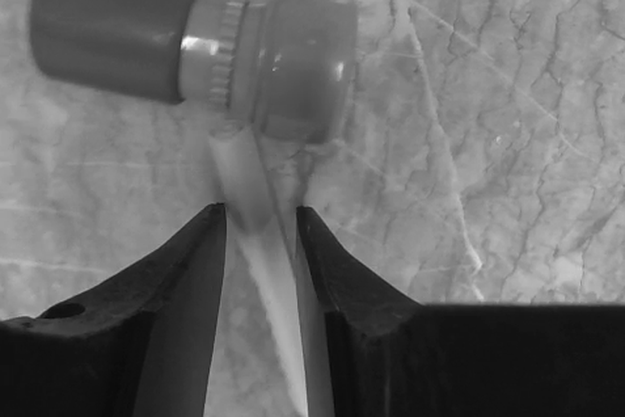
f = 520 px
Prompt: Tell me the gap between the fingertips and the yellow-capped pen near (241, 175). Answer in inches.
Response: 0.8 inches

